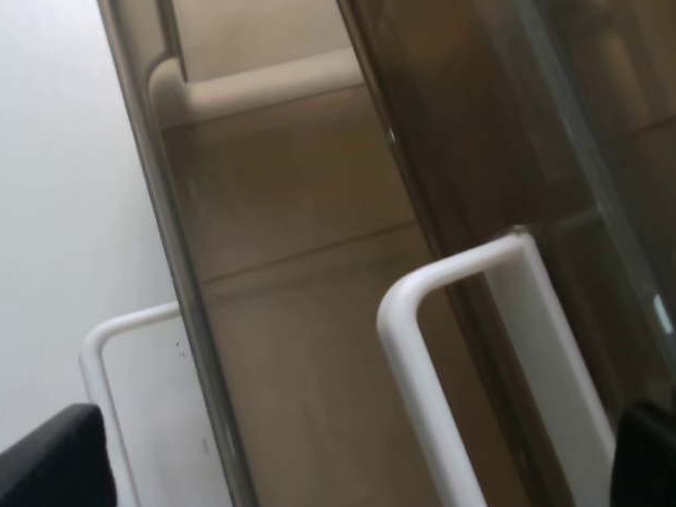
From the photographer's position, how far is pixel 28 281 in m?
0.274

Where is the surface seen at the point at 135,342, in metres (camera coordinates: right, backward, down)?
(-0.084, -0.276, 0.037)

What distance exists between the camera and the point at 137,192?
284 millimetres

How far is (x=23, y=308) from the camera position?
0.894 ft

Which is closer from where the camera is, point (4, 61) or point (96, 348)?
point (96, 348)

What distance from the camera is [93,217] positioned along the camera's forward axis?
0.280 metres

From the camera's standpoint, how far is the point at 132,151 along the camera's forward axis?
286 mm

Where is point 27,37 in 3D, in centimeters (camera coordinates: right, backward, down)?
(-13.2, -28.5, -9.2)

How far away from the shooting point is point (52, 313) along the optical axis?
10.78 inches

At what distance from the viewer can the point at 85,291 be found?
277 millimetres

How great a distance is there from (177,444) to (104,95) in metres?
0.151

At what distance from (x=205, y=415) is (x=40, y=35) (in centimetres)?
17.7

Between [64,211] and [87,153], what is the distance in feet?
0.087

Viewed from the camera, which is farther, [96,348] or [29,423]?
[29,423]

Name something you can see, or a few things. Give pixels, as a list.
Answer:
- lowest drawer (285, 209)

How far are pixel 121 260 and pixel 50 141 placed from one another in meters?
0.059

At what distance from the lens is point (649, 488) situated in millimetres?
108
